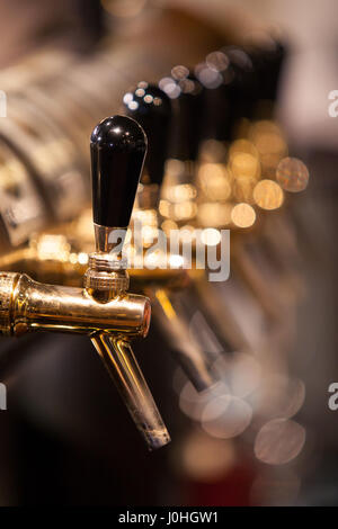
**Estimate the camera's range to the tap lever near (x=115, y=173).**
~624 mm

**Is the blurred beer tap near (x=148, y=217) more in the foreground than point (x=105, y=80)?**
yes

**which one closer to camera, point (x=80, y=426) or point (x=150, y=248)?**
point (x=150, y=248)

**Guess how far point (x=127, y=432) is from the lens.**
~1038 mm

